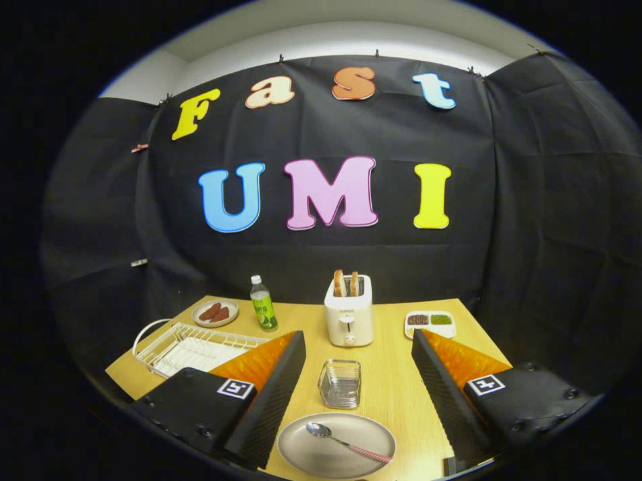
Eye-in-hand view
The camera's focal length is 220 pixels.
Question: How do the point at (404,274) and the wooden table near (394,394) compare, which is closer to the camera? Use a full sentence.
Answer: Between the point at (404,274) and the wooden table near (394,394), the lens is nearest to the wooden table near (394,394).

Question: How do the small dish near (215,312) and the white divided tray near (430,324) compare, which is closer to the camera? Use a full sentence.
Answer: Between the small dish near (215,312) and the white divided tray near (430,324), the lens is nearest to the white divided tray.

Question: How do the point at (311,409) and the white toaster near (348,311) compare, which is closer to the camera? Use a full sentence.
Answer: Between the point at (311,409) and the white toaster near (348,311), the lens is nearest to the point at (311,409).

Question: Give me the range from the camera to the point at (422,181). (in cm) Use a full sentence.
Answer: Relative to the camera, the point at (422,181) sits at a depth of 76.0 centimeters.

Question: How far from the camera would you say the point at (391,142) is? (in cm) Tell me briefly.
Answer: The point at (391,142) is at a depth of 75.0 centimeters.

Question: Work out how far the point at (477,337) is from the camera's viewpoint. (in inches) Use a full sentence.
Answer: The estimated depth of the point at (477,337) from the camera is 16.9 inches.

